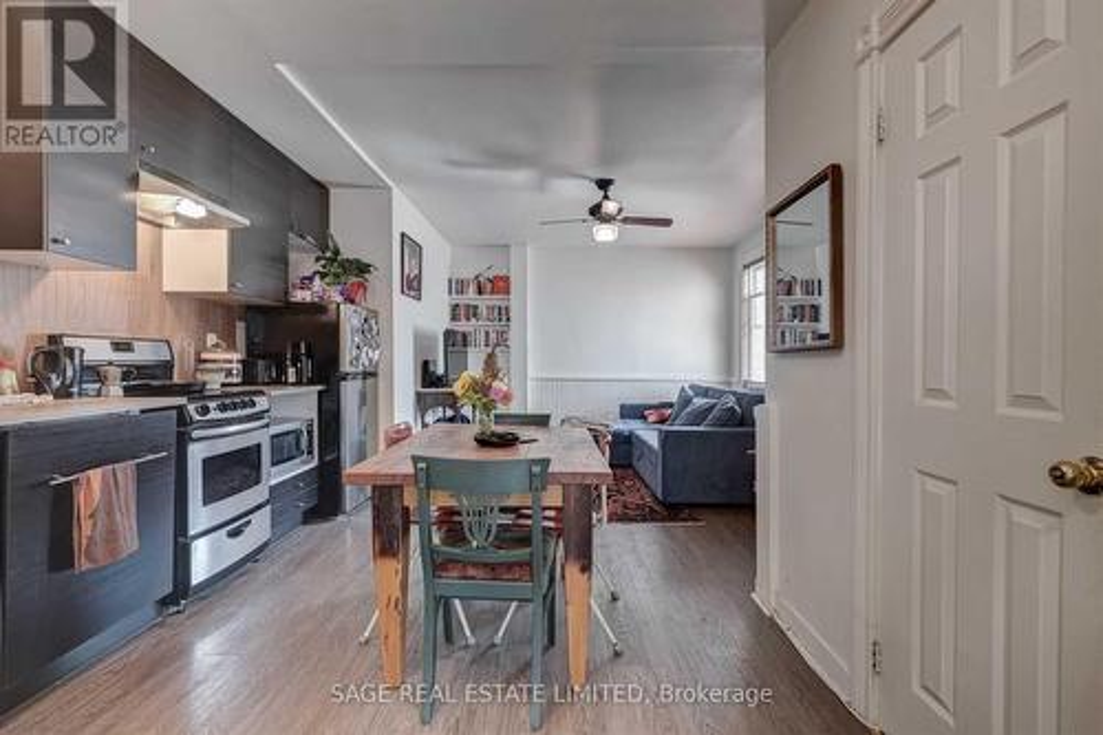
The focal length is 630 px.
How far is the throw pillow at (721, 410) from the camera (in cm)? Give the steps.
Edge pixels: (702, 423), (742, 422)
Actual size: about 31.3 cm
Size in pixels = sqrt((742 - 702)^2 + (423 - 422)^2) = 40 px
Depth = focal length * actual size / size in pixels = 630 * 31.3 / 40 = 493.0 cm
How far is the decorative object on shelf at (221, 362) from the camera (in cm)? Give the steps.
Edge pixels: (217, 340), (217, 389)
Actual size: about 28.3 cm
Size in pixels = 389 - 340 = 49 px
Depth = focal length * actual size / size in pixels = 630 * 28.3 / 49 = 363.9 cm
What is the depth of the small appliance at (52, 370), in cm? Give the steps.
Edge pixels: (28, 370), (82, 370)
Actual size: about 22.6 cm
Size in pixels = 82 - 28 = 54 px
Depth = focal length * actual size / size in pixels = 630 * 22.6 / 54 = 263.7 cm
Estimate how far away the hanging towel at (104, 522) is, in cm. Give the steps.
Edge pixels: (103, 465), (105, 565)
Actual size: about 35.4 cm
Size in pixels = sqrt((105 - 103)^2 + (565 - 465)^2) = 100 px
Depth = focal length * actual size / size in pixels = 630 * 35.4 / 100 = 223.0 cm
